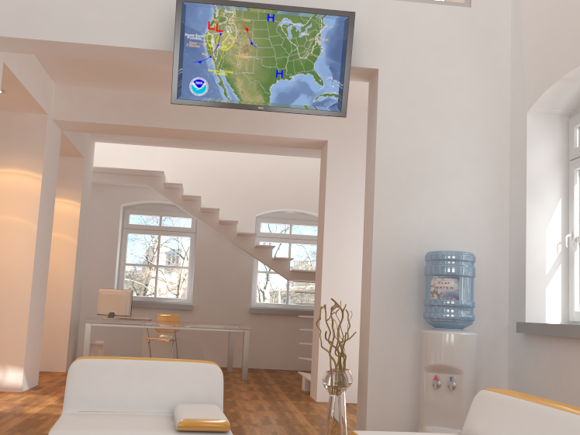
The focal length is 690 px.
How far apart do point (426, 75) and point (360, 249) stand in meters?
2.74

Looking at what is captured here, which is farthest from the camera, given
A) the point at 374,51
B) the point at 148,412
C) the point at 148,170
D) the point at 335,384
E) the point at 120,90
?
the point at 148,170

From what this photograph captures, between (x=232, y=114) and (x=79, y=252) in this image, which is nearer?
(x=232, y=114)

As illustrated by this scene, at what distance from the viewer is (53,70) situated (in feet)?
23.9

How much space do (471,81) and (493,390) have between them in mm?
3085

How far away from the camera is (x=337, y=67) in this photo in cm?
544

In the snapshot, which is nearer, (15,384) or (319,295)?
(15,384)

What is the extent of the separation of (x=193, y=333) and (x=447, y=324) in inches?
279

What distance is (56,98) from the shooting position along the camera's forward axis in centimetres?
776

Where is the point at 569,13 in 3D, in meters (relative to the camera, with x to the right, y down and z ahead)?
(1.95, -1.43, 4.85)

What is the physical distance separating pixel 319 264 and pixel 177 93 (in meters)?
3.38

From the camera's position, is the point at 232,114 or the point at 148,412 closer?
the point at 148,412

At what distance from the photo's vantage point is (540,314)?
5.22 metres

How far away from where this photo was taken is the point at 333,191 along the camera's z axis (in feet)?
26.2

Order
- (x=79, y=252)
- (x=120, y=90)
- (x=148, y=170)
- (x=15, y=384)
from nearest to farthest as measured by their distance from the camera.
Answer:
(x=15, y=384)
(x=120, y=90)
(x=79, y=252)
(x=148, y=170)

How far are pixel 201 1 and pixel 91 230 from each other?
7.02 metres

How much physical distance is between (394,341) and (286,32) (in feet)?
8.36

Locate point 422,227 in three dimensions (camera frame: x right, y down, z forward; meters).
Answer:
(1.06, 0.08, 5.52)

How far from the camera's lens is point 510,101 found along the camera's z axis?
5.74 m

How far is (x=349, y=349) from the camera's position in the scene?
25.5 ft

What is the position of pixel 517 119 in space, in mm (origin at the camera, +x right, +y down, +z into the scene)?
(1833, -793, 5579)

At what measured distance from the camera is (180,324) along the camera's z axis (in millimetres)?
9393

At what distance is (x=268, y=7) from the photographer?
5.32m
